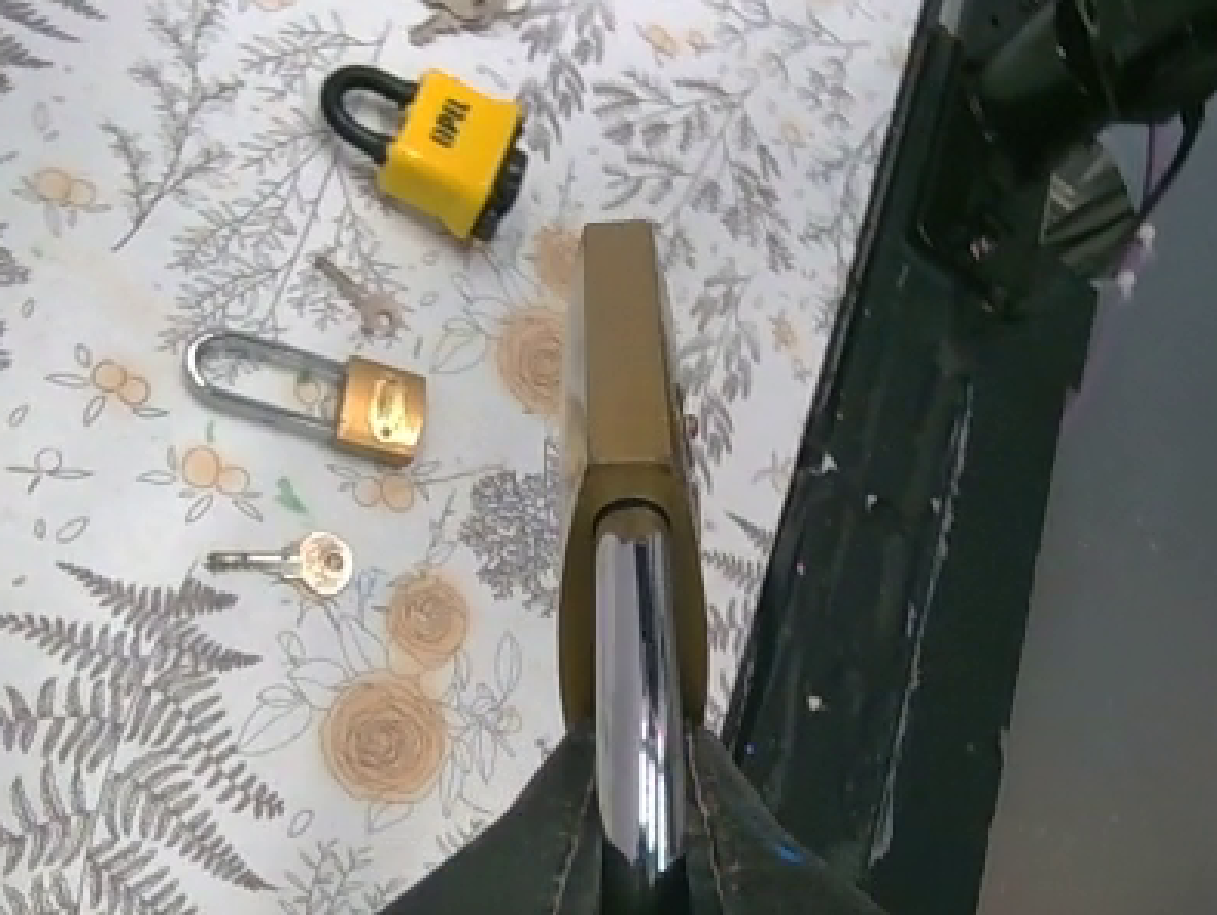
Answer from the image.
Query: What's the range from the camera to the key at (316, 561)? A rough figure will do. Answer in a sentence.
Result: It's about 37 cm away.
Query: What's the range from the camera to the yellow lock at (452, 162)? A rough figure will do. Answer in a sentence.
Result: It's about 40 cm away.
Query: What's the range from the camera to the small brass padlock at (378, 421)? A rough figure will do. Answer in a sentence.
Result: It's about 38 cm away.
